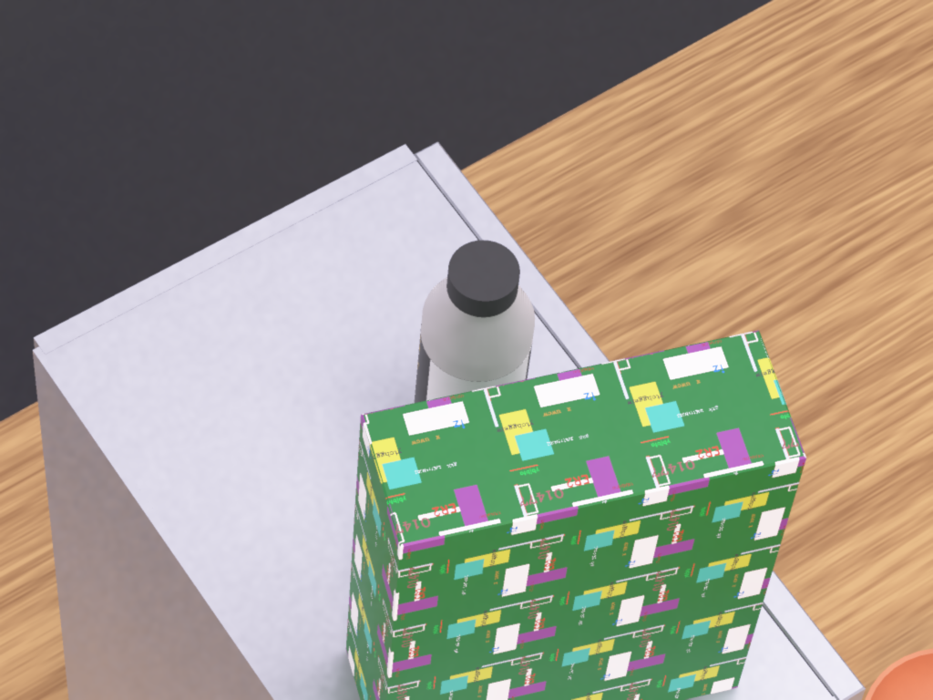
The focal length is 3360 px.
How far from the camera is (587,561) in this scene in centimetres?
129.2

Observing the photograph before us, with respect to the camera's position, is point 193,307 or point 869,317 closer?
point 193,307

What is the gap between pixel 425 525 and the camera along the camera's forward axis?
1243 millimetres

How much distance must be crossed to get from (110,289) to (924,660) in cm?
120.9

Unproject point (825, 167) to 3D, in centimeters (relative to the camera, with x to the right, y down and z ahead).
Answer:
(24.3, -12.3, 227.1)

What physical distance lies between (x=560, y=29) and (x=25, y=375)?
0.633 meters

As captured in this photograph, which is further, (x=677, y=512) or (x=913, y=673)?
(x=913, y=673)

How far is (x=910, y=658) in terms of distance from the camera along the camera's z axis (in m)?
2.046

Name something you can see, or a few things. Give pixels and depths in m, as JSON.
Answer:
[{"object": "box", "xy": [573, 530], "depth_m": 1.266}]

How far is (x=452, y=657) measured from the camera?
4.380 feet

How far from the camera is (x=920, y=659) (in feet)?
6.728

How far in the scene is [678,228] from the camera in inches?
88.15

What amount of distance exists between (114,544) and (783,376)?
2.416 ft

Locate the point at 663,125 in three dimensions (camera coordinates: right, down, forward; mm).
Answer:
(134, -152, 2281)

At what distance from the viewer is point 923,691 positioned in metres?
2.063

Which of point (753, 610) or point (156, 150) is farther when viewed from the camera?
point (156, 150)

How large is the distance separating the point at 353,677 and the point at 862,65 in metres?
0.996

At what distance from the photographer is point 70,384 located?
1.500m
